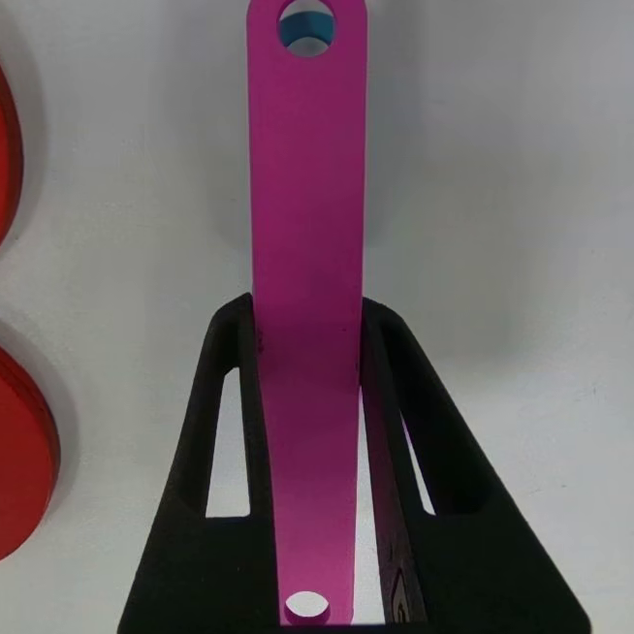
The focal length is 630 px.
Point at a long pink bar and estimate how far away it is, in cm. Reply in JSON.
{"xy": [309, 90], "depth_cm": 10.0}
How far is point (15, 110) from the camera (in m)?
0.121
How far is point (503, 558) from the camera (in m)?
0.073
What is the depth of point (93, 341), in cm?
14.1
